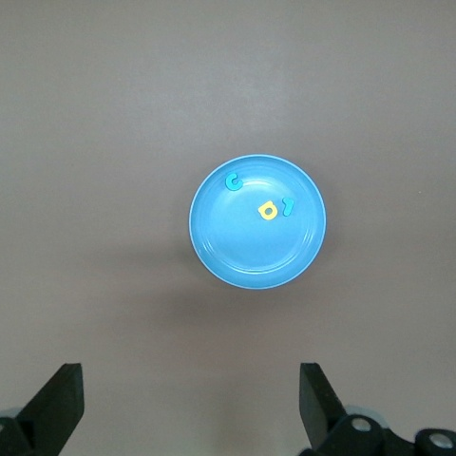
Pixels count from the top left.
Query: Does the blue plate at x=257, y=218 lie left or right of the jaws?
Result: Easy: right.
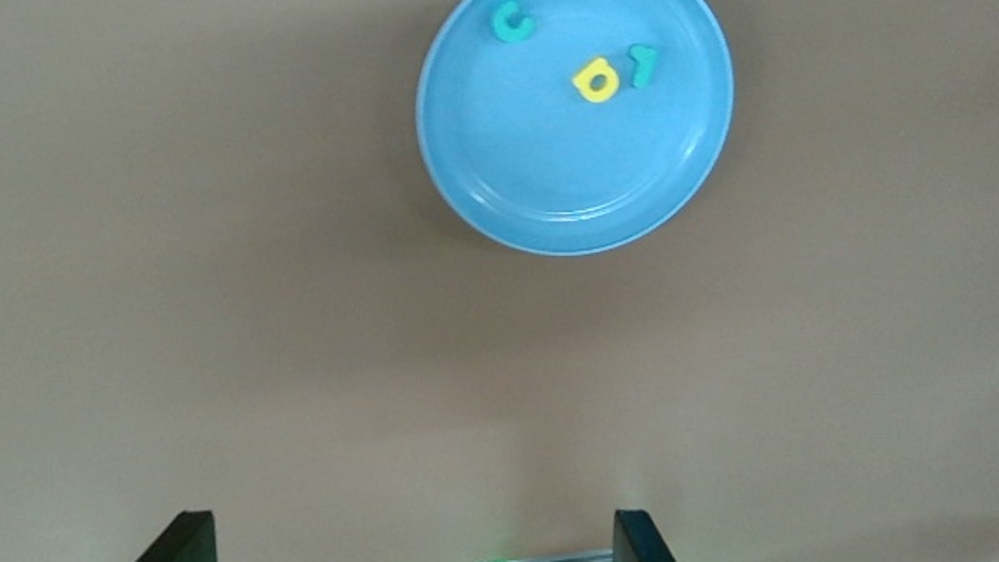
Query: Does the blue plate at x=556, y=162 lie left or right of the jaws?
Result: Easy: right.
